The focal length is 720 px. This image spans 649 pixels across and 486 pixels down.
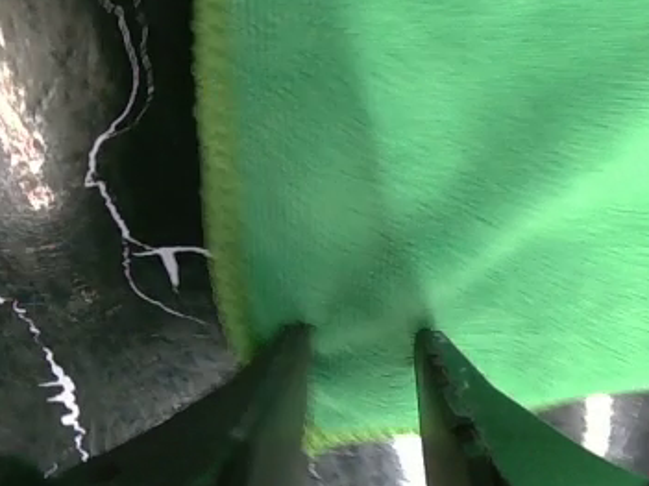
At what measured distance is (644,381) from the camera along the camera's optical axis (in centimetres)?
17.5

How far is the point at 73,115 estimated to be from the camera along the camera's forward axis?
121 mm

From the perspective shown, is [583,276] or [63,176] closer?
[63,176]

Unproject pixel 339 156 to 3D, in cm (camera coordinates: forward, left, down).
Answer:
(13.2, -0.3, -1.6)

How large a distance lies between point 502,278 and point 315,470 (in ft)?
0.22

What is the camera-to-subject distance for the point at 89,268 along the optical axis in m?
0.14

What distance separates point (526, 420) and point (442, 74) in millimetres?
63

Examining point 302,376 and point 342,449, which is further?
point 342,449

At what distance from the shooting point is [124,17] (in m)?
0.12

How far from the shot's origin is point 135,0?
0.375 ft

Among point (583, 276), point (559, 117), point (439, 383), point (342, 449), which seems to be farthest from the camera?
point (342, 449)

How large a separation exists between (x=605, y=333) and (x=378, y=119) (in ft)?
0.26

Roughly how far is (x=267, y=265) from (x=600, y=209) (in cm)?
6.9

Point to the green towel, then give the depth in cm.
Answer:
[570, 84], 12.9 cm

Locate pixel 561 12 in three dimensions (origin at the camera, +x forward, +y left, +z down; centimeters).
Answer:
(12.3, -4.1, -4.0)

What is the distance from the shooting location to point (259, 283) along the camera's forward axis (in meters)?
0.14

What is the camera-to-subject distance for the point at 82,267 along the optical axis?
13.5 centimetres

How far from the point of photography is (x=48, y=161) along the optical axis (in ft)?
0.41
